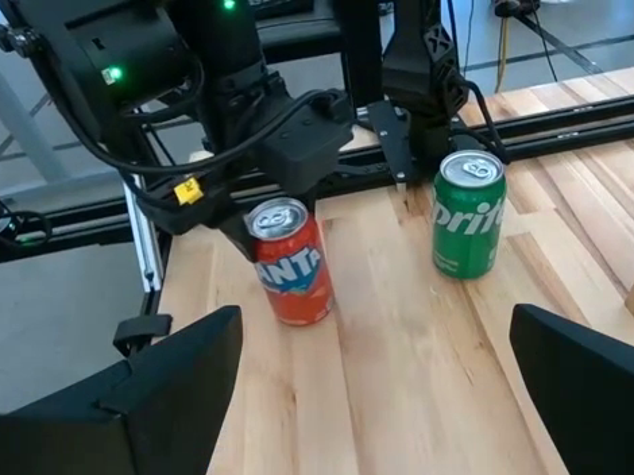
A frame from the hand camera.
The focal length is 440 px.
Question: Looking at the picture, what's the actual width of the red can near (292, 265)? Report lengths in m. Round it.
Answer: Around 0.06 m

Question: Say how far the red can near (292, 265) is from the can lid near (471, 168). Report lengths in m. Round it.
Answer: Around 0.18 m

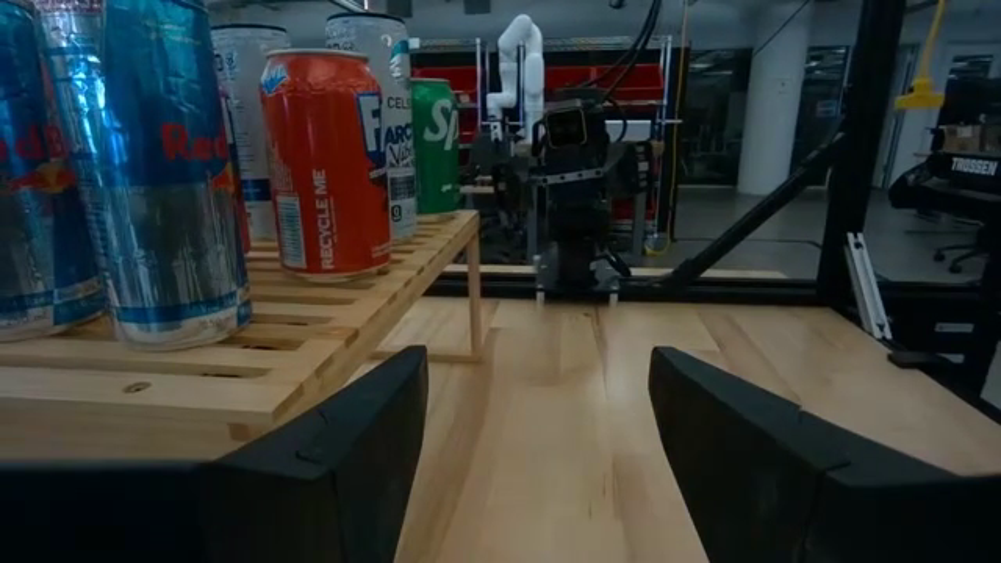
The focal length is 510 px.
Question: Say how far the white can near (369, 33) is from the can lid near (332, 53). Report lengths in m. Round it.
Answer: Around 0.09 m

